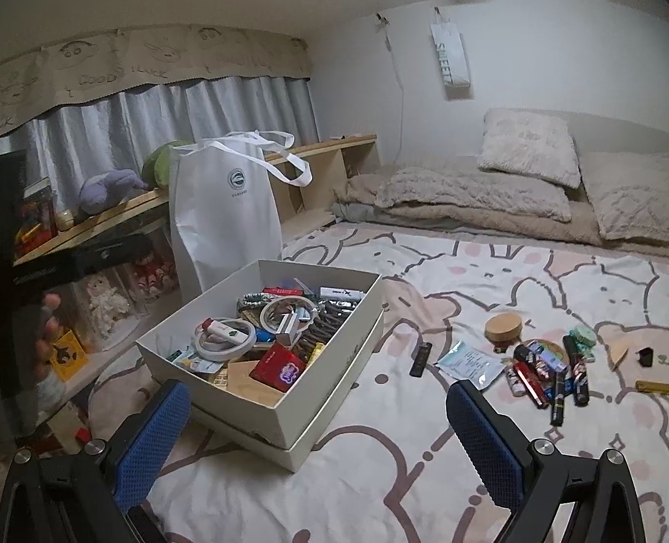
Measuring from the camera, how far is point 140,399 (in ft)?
1.315

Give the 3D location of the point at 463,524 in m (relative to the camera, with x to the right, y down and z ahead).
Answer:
(0.130, 0.239, 0.195)

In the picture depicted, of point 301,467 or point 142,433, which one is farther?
point 301,467

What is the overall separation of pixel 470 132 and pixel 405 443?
1277 millimetres

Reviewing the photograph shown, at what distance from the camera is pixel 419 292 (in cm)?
64.0

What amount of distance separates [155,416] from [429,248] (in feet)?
2.654

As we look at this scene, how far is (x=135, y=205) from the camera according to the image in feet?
1.770

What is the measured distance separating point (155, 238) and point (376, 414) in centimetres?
68.8

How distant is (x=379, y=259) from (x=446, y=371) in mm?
432

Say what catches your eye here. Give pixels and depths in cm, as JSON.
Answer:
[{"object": "packet", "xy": [469, 365], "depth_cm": 40.3}, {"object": "bunny-print bedspread", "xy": [415, 497], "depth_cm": 24.0}, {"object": "wooden disc", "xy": [503, 331], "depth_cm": 42.9}]

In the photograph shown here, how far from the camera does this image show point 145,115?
0.760m

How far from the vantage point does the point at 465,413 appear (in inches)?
3.60

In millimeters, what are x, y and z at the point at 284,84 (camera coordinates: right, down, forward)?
(-228, -914, 1257)

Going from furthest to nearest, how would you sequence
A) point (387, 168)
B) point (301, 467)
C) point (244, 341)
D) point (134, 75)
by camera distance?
point (387, 168) → point (134, 75) → point (244, 341) → point (301, 467)

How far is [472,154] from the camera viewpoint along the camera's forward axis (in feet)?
3.888

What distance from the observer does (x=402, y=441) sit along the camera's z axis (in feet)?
1.033

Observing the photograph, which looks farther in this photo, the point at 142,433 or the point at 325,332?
the point at 325,332

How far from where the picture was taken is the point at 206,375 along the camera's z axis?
367 millimetres
